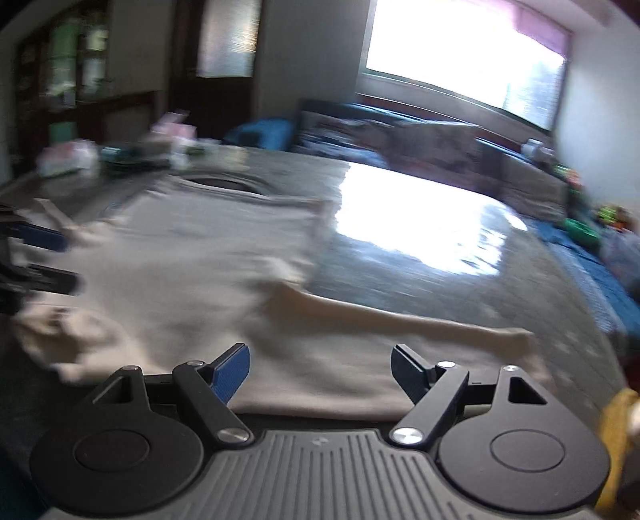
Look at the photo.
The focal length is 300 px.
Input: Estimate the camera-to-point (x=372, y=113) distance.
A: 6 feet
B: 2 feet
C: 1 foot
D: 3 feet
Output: A
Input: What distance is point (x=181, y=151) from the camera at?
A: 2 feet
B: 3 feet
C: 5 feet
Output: A
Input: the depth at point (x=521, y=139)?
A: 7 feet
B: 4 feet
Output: A
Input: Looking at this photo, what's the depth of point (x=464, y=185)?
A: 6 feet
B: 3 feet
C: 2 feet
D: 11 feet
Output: A
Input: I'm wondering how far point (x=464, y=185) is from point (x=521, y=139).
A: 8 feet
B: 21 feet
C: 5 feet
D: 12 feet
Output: C
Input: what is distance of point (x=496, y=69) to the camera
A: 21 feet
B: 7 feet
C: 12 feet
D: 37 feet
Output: B
